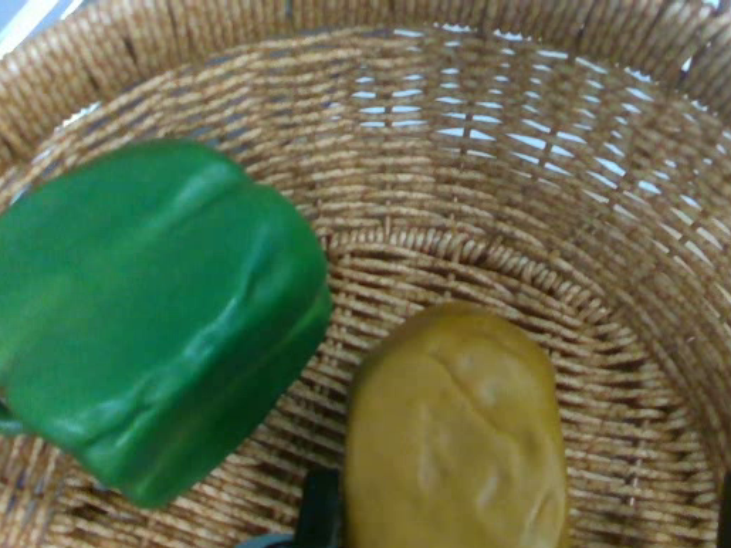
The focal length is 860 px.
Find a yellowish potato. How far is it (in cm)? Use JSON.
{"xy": [459, 463], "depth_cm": 15.9}
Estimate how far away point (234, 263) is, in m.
0.170
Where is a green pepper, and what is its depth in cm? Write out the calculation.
Pixel: (135, 355)
Endpoints: (14, 433), (262, 185)
Span in pixels = sqrt((262 - 14)^2 + (433 - 185)^2) = 351 px
Real span ≈ 7.3 cm
Depth = focal length * real span / span in pixels = 860 * 7.3 / 351 = 17.9 cm
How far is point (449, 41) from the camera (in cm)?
19.1
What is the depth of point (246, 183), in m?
0.179
